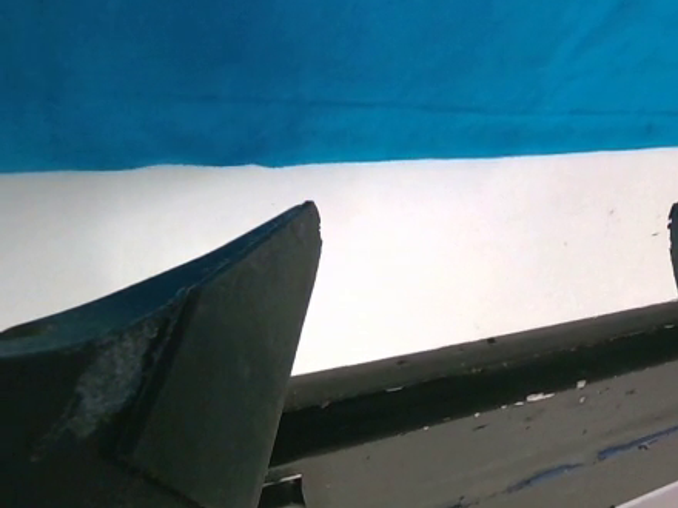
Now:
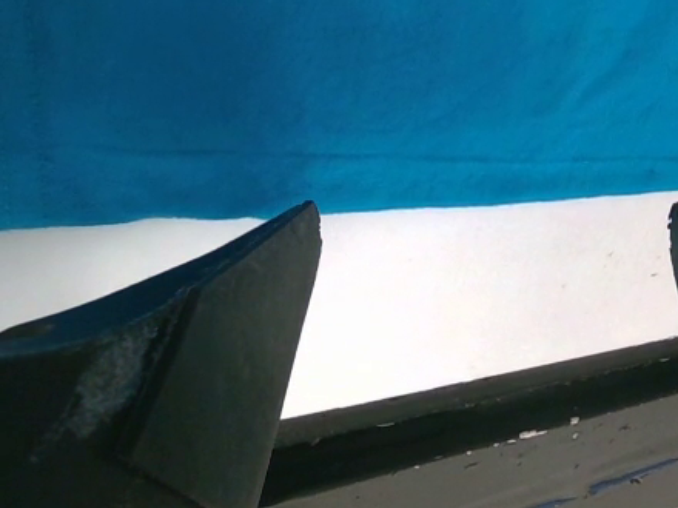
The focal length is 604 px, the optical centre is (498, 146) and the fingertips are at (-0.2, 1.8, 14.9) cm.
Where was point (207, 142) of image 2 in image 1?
[210, 88]
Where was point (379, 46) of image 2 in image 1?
out of view
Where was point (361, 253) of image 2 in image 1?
[366, 203]
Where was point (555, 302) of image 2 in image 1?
[558, 260]
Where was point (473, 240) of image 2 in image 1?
[475, 194]
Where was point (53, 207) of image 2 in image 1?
[62, 150]
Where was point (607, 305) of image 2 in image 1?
[610, 265]
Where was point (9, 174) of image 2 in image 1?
[20, 116]
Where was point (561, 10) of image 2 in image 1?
out of view
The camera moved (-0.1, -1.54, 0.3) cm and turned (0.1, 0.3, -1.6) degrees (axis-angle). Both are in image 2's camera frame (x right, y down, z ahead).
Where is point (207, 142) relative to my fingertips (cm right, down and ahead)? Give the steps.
Match in image 1: (210, 88)
Lens distortion: small
With the camera's turn undone = (210, 88) rotated by (-0.1, -0.3, 1.6) degrees = (208, 81)
Disparity in y = 81 - 142 = -61 px
Pixels from centre = 81 - 146 = -65 px
Depth = (focal length * move down - pixels from centre * move ahead) / disparity = (604 * (-1.54) - (-65) * 0.3) / (-61) = (-930.16 - (-19.5)) / (-61) = -910.66 / (-61) = 14.9 cm
Right of the camera = (x - centre x) * depth / focal length = (207 - 498) * 14.9 / 604 = -7.2 cm
Down from the camera = (y - centre y) * depth / focal length = (142 - 146) * 14.9 / 604 = -0.1 cm
From the fingertips = (right, down, depth) - fingertips = (-7.2, -0.1, 14.9) - (-0.2, 1.8, 14.9) = (-7.0, -1.9, 0.0) cm
Between the fingers? no
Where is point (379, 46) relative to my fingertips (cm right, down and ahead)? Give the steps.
Match in image 1: out of view, so can't triangulate
Depth: about 15.5 cm
Right of the camera = (x - centre x) * depth / focal length = (379 - 498) * 15.5 / 604 = -3.1 cm
Down from the camera = (y - centre y) * depth / focal length = (46 - 146) * 15.5 / 604 = -2.6 cm
From the fingertips = (right, down, depth) - fingertips = (-3.1, -2.6, 15.5) - (-0.2, 1.8, 14.9) = (-2.9, -4.4, 0.6) cm
Between the fingers? no
